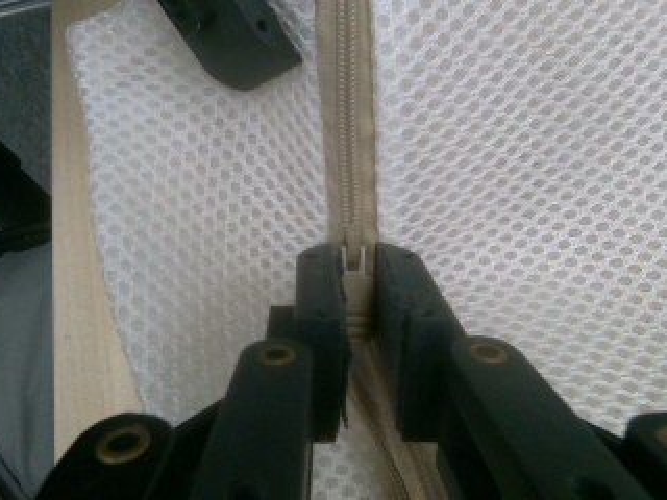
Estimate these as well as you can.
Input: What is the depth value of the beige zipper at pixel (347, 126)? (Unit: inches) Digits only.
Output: 3.8
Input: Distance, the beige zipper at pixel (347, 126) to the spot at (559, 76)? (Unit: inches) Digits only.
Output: 2.0
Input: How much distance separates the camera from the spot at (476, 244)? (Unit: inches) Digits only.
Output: 4.0
